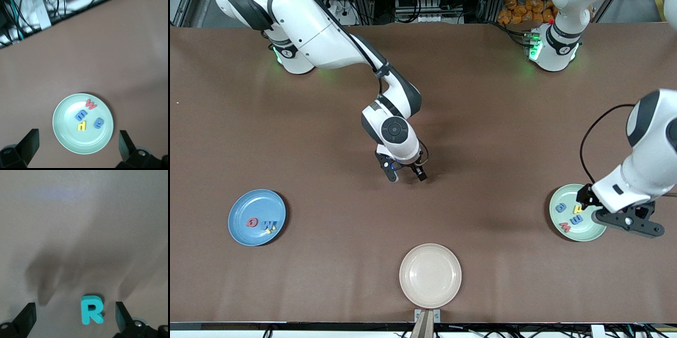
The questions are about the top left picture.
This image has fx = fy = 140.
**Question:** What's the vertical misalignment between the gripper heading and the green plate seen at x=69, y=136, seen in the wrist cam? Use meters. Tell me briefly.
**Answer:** 0.141 m down in the tool frame.

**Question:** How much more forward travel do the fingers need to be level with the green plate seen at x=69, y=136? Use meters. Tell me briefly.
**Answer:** Approx. 0.290 m.

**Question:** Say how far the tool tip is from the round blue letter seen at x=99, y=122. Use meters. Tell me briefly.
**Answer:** Distance is 0.296 m.

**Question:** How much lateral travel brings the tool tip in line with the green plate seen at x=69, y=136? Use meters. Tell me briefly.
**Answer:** That's 0.052 m to the left.

